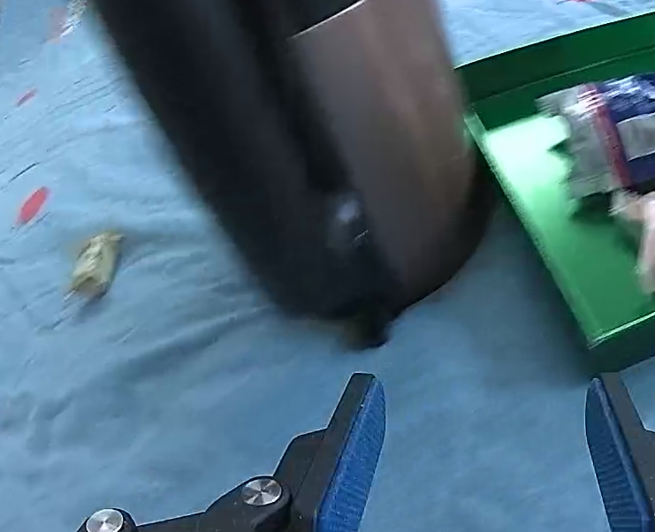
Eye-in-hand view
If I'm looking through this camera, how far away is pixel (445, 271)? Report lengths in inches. Roughly 10.4 inches from the viewpoint.
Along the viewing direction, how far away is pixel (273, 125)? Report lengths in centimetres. Estimated at 13.5 centimetres.
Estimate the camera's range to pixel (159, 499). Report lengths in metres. Estimated at 0.250 metres.
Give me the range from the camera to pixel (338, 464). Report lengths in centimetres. Pixel (338, 464) sits about 9.1 centimetres away.
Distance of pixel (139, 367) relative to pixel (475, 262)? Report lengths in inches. ~7.9 inches
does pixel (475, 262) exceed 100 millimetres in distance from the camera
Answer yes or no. Yes
